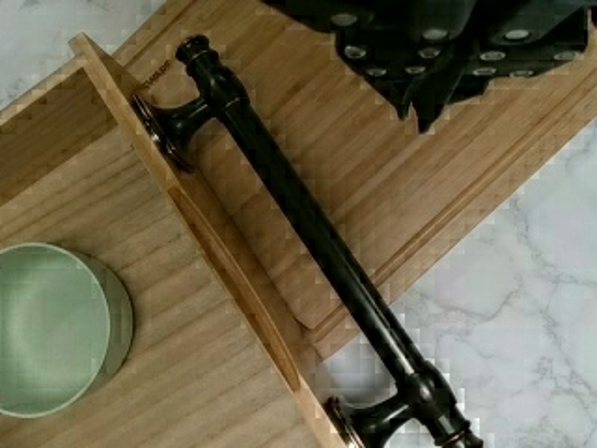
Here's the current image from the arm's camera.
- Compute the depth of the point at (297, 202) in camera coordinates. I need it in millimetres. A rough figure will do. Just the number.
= 362
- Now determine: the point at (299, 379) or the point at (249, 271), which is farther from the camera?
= point at (249, 271)
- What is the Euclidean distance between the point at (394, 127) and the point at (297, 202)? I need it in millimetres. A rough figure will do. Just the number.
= 119
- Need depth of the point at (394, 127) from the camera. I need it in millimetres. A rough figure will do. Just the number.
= 434
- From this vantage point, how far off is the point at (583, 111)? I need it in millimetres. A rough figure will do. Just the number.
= 423
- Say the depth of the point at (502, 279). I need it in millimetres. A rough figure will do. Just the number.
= 425
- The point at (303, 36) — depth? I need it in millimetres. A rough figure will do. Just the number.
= 450
